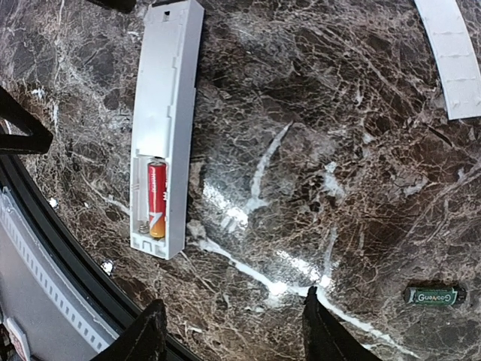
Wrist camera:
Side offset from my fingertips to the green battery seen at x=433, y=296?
Right: 11.4 centimeters.
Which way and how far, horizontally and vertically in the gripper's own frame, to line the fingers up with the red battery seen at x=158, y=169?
Left: 4.0 centimeters, then up: 3.6 centimeters.
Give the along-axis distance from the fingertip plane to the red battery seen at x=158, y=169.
5.8 centimeters.
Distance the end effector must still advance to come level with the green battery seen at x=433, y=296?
0.6 centimeters.
